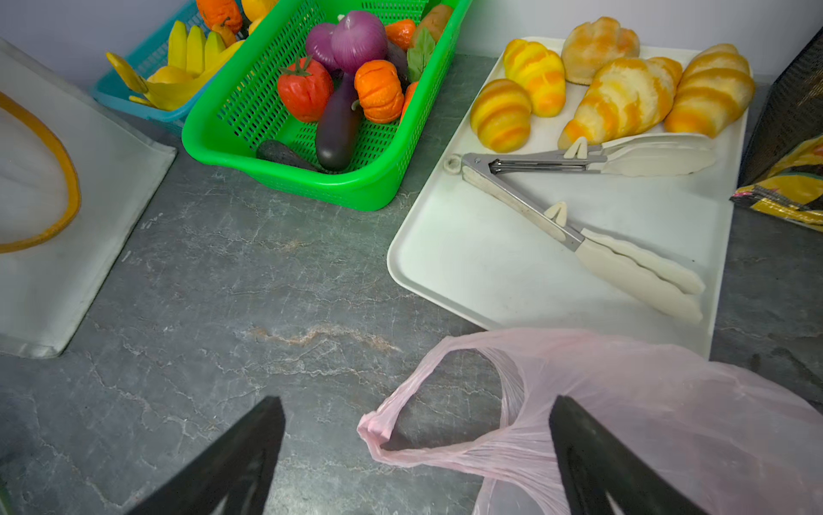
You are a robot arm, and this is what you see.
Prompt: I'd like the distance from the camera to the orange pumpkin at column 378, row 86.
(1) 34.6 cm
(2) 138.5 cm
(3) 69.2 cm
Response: 1

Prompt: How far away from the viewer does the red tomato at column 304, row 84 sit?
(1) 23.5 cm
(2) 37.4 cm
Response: 2

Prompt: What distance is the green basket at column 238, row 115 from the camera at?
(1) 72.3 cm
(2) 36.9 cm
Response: 2

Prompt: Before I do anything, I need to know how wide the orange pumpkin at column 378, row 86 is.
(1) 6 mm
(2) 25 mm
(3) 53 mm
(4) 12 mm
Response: 3

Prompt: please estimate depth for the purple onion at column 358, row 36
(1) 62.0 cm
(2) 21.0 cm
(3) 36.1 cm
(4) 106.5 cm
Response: 3

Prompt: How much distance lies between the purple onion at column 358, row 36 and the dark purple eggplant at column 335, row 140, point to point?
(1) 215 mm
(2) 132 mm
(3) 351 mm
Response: 2

